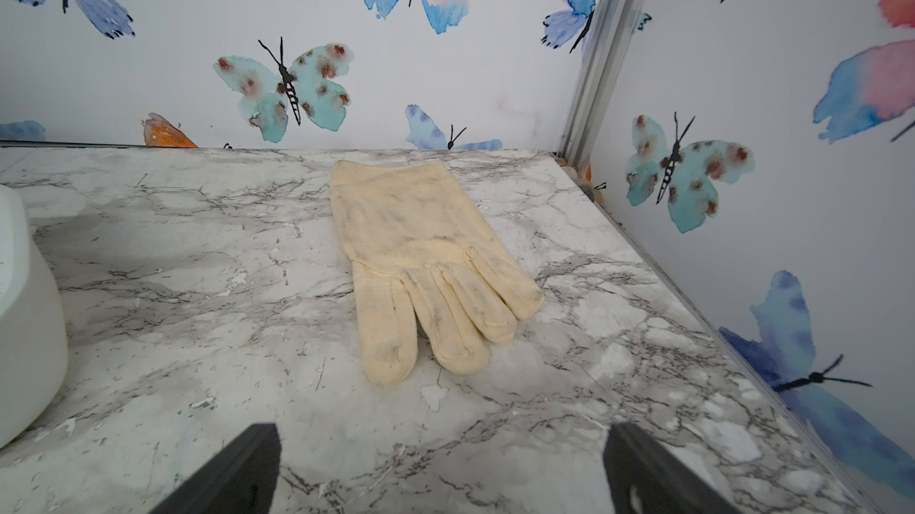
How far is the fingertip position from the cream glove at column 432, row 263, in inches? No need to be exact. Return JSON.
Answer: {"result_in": 7}
